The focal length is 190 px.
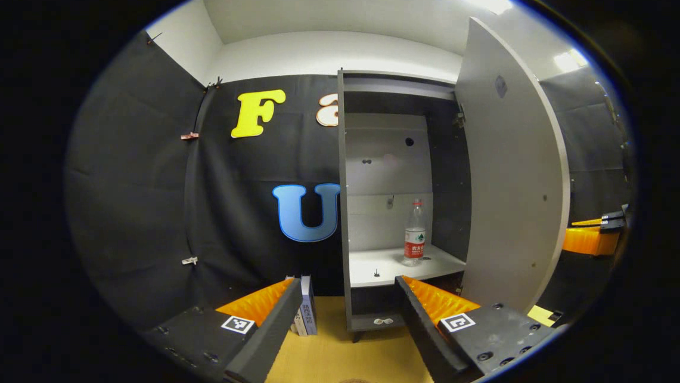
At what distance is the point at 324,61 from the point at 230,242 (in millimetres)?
1249

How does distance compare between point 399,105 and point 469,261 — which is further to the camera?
point 399,105

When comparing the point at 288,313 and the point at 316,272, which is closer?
the point at 288,313

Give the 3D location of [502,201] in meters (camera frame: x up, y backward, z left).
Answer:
(-0.028, -0.313, -0.362)

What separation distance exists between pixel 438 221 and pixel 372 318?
1.558ft

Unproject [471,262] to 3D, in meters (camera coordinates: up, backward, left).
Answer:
(-0.227, -0.404, -0.364)

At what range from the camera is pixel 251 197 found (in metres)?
0.83

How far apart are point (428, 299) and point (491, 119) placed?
461 mm

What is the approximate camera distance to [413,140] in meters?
0.72

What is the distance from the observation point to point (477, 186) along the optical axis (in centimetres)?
40.7

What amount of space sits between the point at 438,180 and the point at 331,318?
0.78 meters

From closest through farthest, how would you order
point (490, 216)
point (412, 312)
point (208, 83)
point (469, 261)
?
1. point (412, 312)
2. point (490, 216)
3. point (469, 261)
4. point (208, 83)

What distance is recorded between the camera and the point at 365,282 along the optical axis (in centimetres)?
44.9

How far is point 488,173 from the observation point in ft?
1.17

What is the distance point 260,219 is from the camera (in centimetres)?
82.8

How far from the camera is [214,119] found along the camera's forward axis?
0.78 meters

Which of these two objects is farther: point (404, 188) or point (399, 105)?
point (404, 188)

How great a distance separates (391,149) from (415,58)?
0.91 m

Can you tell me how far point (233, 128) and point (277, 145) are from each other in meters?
0.27

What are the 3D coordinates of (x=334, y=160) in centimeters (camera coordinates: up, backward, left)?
(16.4, -86.9, 2.8)

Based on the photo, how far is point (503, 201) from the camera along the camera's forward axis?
0.31 meters

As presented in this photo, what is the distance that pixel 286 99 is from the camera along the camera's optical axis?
0.86 meters

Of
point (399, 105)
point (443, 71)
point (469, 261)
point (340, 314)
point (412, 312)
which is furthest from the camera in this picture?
point (443, 71)
